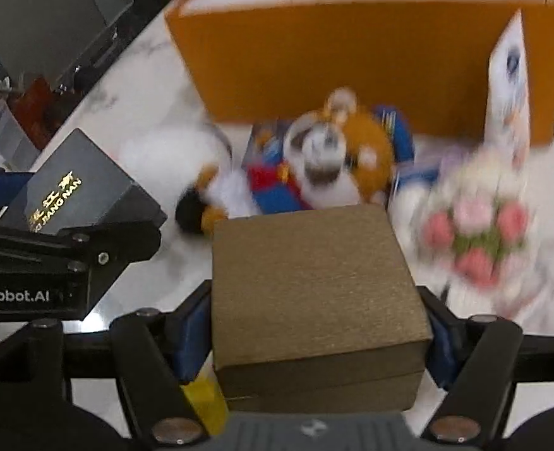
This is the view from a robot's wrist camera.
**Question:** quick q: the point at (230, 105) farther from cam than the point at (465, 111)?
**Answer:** Yes.

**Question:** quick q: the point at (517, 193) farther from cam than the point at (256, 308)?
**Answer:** Yes.

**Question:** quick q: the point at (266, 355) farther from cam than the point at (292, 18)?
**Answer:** No.

